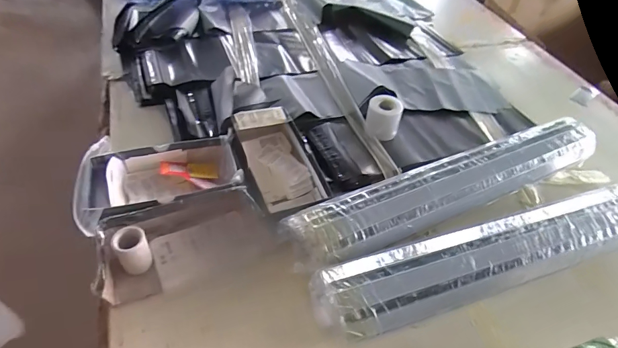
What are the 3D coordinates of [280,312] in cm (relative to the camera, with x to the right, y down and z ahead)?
(-3.8, 18.4, 49.5)

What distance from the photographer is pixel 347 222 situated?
1.717 feet

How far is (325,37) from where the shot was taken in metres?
1.001

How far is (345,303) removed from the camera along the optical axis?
44.7cm

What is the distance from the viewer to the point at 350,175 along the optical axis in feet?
2.141

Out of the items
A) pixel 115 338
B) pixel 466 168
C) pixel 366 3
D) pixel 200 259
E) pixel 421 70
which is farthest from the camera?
pixel 366 3

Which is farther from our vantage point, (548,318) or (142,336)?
(548,318)

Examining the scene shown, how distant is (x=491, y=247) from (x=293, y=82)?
540 mm

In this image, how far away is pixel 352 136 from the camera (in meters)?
0.775

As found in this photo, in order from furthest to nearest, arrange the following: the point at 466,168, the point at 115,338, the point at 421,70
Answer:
the point at 421,70
the point at 466,168
the point at 115,338

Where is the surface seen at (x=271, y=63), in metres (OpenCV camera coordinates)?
(-0.086, -0.254, 0.862)

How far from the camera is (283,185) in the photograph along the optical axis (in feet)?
2.087

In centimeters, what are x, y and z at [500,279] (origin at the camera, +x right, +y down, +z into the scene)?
(25.8, 14.3, 50.6)

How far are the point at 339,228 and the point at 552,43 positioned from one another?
5.431 feet

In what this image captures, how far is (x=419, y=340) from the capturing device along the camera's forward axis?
50.8 cm

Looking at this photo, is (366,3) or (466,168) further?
(366,3)

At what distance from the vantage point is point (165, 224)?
1.822 ft

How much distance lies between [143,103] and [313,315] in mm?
554

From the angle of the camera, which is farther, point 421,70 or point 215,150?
point 421,70

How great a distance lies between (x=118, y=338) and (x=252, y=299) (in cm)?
17.1

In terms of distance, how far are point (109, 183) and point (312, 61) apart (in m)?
0.527

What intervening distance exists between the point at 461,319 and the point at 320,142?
37.6 centimetres

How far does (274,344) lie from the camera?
0.477 metres
